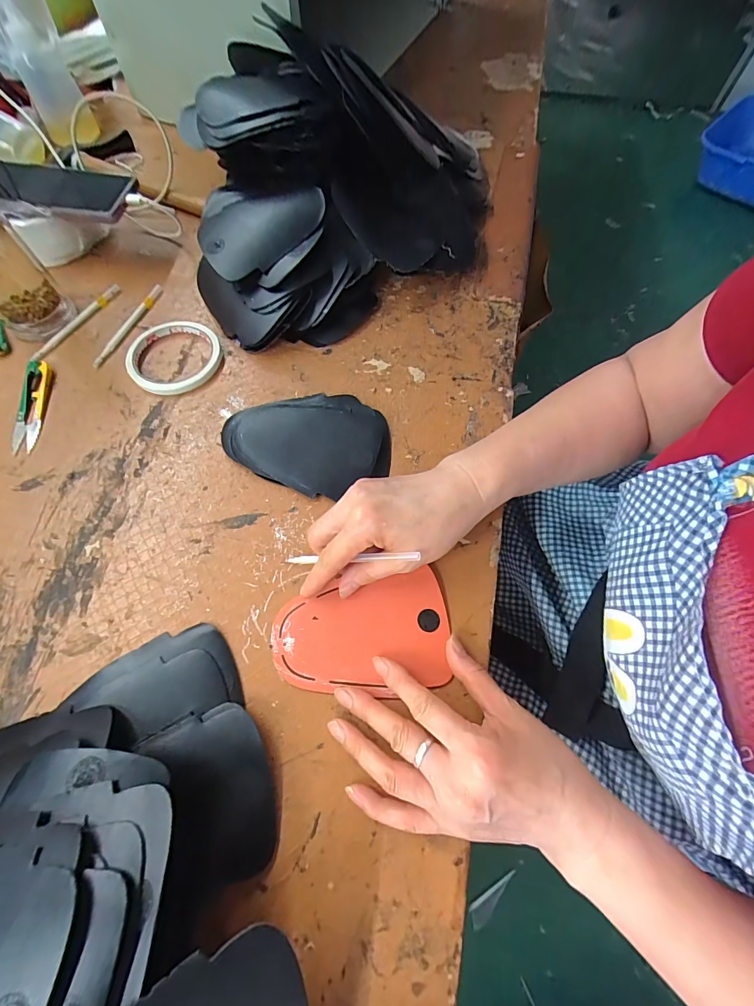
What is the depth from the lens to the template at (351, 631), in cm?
29.8
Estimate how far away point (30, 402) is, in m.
0.370
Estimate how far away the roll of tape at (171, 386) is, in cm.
40.2
